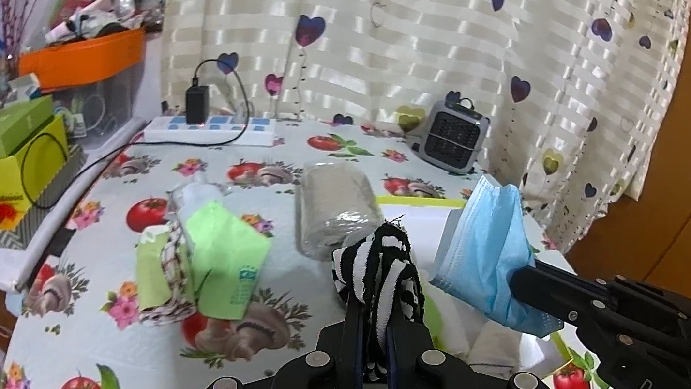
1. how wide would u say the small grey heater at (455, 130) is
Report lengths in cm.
12.1 centimetres
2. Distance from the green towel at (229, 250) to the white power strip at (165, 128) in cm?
34.0 centimetres
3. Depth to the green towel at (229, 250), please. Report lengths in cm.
27.2 centimetres
